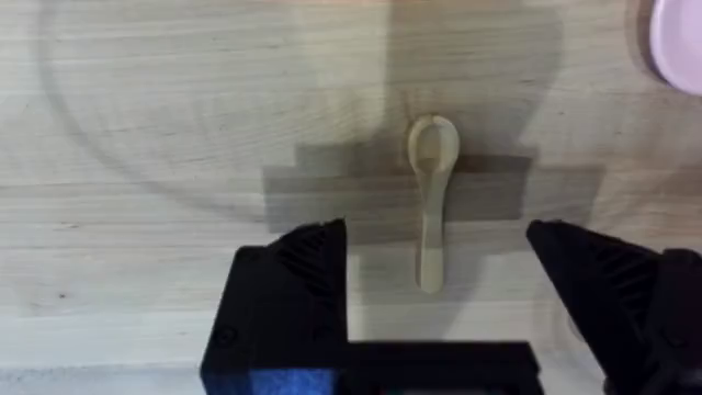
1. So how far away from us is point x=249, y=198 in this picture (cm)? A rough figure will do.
22cm.
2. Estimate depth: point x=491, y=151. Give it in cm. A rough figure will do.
21cm.
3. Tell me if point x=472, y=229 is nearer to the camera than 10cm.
No.
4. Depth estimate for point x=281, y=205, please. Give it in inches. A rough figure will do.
9in.
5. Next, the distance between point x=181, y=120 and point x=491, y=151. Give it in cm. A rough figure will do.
16cm.
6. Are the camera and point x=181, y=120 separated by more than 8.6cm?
Yes.
